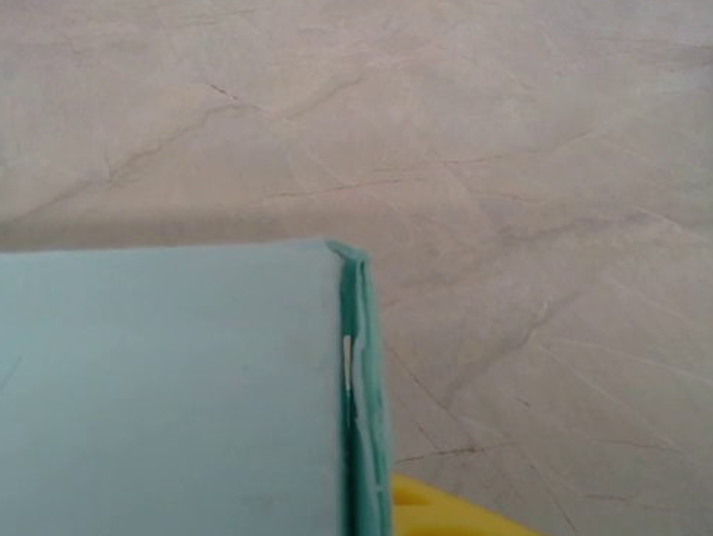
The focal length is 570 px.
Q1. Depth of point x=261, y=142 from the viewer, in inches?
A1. 10.1 in

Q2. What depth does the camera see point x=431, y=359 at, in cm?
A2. 19.7 cm

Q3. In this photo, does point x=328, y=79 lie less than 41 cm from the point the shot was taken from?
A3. yes

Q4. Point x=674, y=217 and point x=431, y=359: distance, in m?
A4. 0.107 m

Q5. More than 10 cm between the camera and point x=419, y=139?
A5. yes

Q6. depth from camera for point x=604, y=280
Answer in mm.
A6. 206 mm

